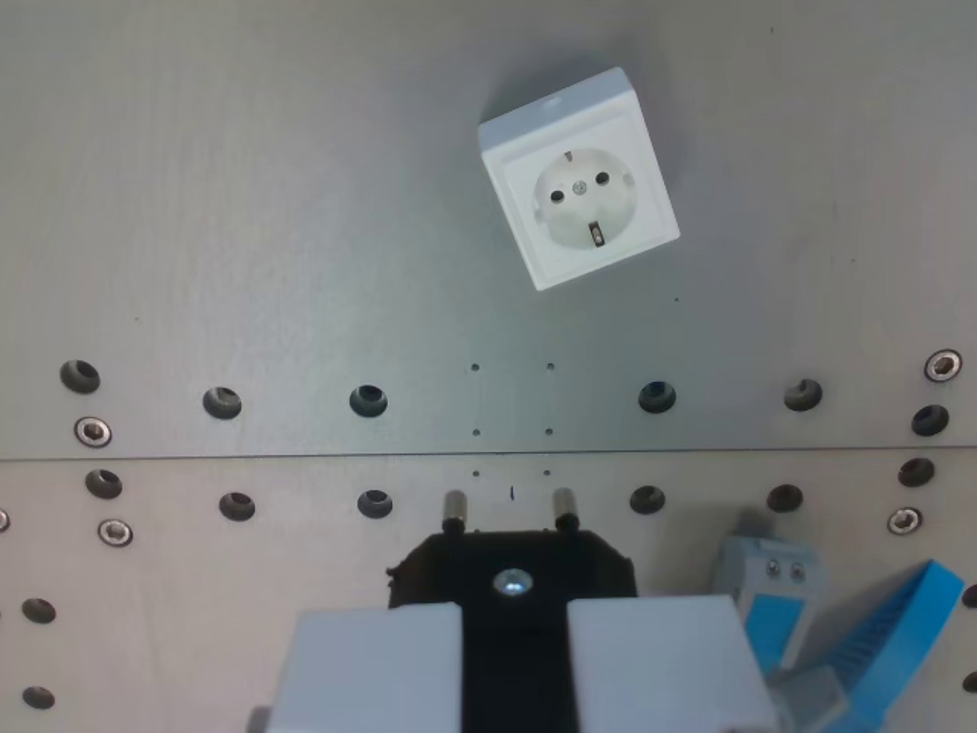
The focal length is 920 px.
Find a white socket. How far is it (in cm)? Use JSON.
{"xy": [571, 164], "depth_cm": 36.1}
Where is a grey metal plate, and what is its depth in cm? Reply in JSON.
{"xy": [249, 205], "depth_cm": 40.5}
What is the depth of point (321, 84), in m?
0.38
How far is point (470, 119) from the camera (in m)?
0.39
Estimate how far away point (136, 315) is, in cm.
43.0
